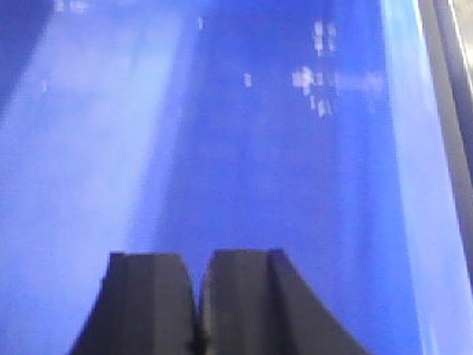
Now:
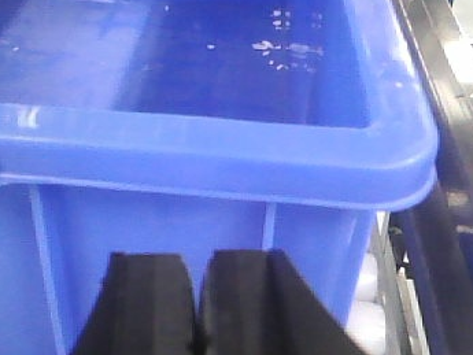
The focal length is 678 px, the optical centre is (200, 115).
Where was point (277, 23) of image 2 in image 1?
[319, 48]
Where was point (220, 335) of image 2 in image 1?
on the gripper
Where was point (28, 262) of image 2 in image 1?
out of view
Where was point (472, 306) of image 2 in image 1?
out of view
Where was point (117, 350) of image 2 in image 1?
on the gripper
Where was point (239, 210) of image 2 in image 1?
out of view
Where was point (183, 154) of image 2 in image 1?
out of view
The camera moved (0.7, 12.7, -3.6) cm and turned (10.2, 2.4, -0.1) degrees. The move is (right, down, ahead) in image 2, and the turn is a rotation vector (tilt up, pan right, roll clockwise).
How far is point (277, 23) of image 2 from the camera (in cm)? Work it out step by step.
Same point in image 1: (319, 48)
Lens distortion: small
With the camera's turn undone = (319, 48) rotated by (-10.2, -2.4, 0.1) degrees = (290, 169)
Shift in y = 169 − 23 = 146 px
Pixels from centre = 169 − 115 = 54 px
Depth = (focal length × move down − pixels from centre × move ahead) / shift = (678 × 12.7 − 54 × (-3.6)) / 146 = (8610.6 − (-194.4)) / 146 = 8805 / 146 = 60.3 cm
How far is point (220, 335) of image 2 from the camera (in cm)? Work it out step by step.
Same point in image 1: it moves with the camera, so can't triangulate
Estimated depth ≈ 8.9 cm
